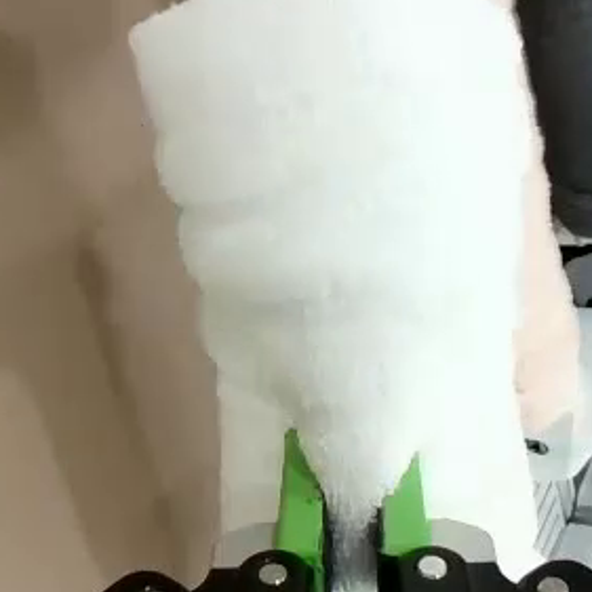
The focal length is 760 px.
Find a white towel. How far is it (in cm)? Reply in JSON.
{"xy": [336, 102], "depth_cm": 11.2}
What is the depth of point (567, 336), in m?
0.316
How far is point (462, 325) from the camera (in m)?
0.130
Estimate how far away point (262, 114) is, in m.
0.114
